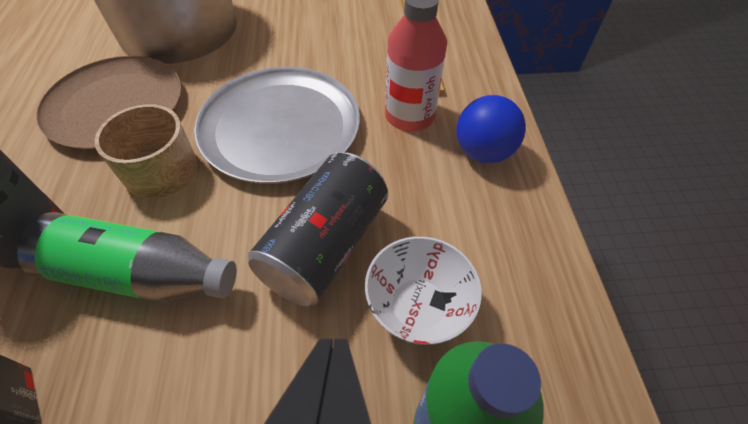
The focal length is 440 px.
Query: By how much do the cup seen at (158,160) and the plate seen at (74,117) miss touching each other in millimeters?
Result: 7 mm
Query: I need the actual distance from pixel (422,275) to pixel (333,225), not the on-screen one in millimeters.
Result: 91 mm
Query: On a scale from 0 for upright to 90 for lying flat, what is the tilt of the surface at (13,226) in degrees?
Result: 0 degrees
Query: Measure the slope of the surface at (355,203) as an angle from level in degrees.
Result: 42 degrees
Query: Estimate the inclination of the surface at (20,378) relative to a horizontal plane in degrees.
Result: 90 degrees
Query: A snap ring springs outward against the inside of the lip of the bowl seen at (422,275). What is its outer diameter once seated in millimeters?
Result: 85 mm
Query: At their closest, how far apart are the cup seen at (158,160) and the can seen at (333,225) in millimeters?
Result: 124 mm
